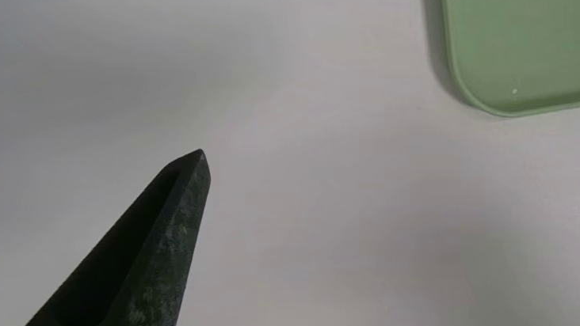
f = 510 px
estimated 3D distance, pixel column 442, row 309 to pixel column 183, row 54 (cm) = 20.0
depth reading for pixel column 180, row 47 (cm) = 26.7
pixel column 538, row 263 range from camera (cm) = 28.2
